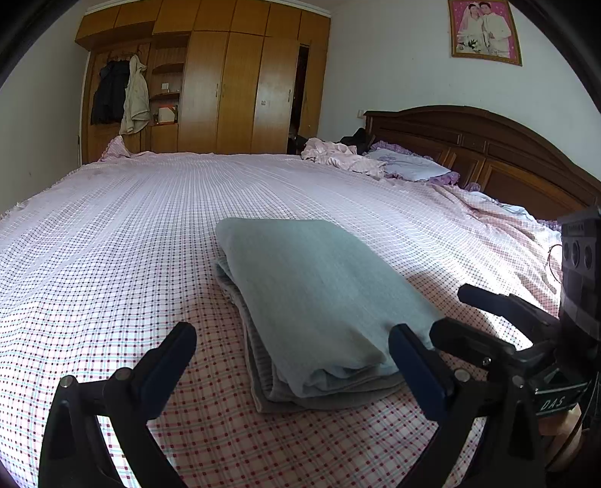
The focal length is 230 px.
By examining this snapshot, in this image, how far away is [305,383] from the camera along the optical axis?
0.114 meters

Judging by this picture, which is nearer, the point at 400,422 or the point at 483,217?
the point at 400,422

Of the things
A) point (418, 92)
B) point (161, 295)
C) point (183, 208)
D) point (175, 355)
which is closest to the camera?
point (175, 355)

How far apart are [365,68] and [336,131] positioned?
0.819 metres

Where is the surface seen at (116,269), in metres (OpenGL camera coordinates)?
(-0.206, -0.026, -0.202)

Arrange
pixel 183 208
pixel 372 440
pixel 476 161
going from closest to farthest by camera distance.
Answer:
pixel 372 440 < pixel 183 208 < pixel 476 161

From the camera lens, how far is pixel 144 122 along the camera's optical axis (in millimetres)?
2043

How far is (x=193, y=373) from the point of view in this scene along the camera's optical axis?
5.03 inches

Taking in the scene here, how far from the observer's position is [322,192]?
2.021 ft

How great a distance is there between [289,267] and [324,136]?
2.719 m

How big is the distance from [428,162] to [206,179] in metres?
1.249

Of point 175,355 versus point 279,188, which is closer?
point 175,355

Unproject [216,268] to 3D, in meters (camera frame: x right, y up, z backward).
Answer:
(-0.086, -0.025, -0.228)

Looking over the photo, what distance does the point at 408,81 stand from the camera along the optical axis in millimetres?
1391

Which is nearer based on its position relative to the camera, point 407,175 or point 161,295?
point 161,295

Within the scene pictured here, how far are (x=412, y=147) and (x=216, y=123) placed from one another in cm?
195.8

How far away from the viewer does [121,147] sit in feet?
3.078

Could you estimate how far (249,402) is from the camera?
11.9cm

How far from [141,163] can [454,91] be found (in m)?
1.897

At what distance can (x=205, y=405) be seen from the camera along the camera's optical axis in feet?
0.359

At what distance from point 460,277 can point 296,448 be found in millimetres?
351

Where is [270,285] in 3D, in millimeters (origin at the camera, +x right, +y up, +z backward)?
(-25, -35, -192)

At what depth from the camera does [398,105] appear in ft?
5.078
